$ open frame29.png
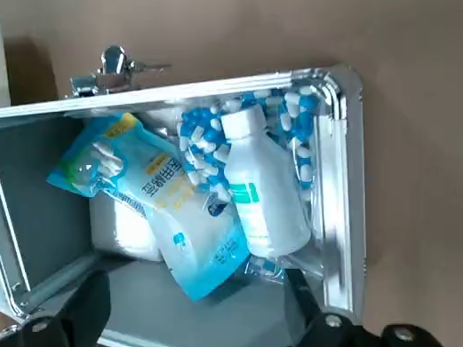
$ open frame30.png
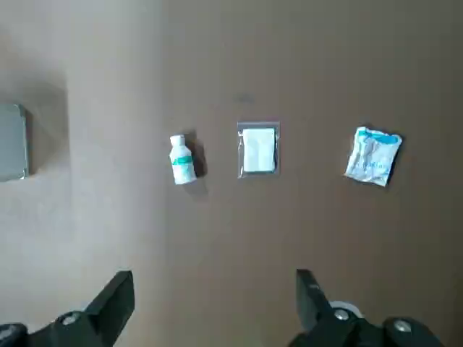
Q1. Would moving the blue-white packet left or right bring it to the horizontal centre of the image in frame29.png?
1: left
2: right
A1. 2

